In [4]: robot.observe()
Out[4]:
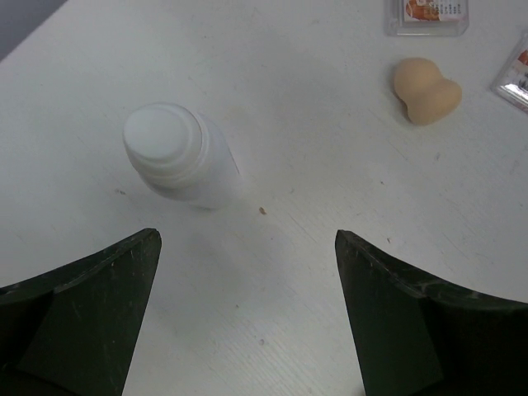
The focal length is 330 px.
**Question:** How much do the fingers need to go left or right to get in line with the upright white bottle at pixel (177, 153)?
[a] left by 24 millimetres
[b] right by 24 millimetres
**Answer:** a

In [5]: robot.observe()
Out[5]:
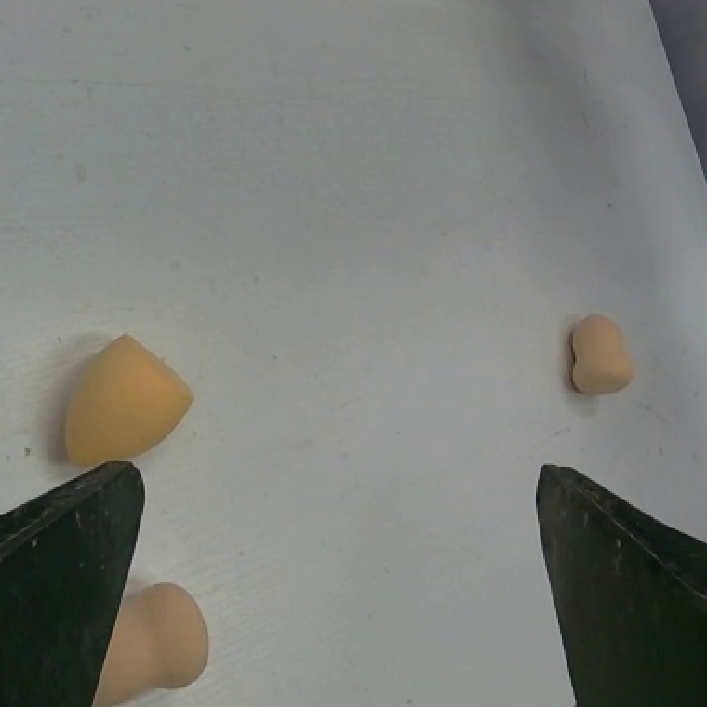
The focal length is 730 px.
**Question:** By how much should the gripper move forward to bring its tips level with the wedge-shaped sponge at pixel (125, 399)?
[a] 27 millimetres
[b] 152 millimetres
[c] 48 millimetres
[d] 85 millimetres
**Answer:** d

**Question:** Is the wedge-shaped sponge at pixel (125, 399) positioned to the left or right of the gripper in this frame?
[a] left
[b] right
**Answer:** a

